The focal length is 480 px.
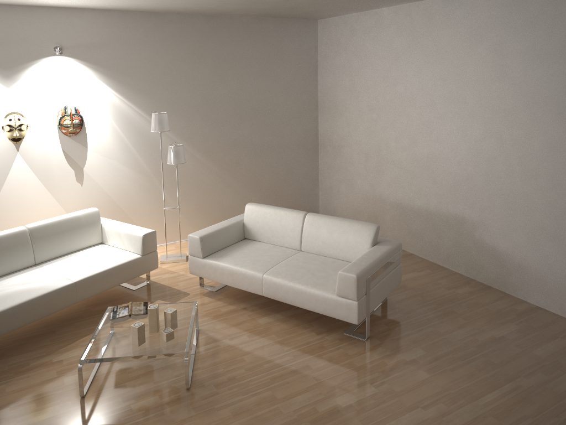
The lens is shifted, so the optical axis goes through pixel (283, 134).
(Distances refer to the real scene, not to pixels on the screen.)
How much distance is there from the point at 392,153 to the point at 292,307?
2262mm

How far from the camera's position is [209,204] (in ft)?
20.4

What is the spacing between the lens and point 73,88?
527 cm

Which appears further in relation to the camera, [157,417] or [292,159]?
[292,159]

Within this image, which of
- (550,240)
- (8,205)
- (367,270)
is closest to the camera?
(367,270)

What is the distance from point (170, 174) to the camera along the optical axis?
5.92m

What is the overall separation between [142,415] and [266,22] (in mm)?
4712

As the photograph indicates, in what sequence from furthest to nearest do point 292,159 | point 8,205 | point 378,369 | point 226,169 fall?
point 292,159
point 226,169
point 8,205
point 378,369

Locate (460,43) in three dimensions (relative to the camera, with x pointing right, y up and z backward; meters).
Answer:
(1.74, 0.89, -4.74)

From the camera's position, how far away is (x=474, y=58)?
4615 mm

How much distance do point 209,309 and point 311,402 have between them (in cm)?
151

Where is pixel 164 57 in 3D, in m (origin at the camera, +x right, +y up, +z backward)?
(-1.41, 0.91, -5.74)

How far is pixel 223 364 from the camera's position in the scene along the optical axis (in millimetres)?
3466

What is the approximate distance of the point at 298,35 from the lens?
664 centimetres

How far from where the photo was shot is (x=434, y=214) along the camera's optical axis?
5.21 m

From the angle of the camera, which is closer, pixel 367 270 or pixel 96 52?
pixel 367 270

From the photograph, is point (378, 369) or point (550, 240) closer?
point (378, 369)

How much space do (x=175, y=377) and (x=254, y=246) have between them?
61.7 inches

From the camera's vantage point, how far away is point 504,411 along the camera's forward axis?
2945 millimetres

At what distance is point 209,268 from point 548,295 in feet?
9.73

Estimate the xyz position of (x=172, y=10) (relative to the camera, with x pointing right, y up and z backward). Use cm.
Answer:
(-126, 142, -551)

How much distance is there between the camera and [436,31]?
196 inches

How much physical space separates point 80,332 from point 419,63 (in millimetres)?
4123
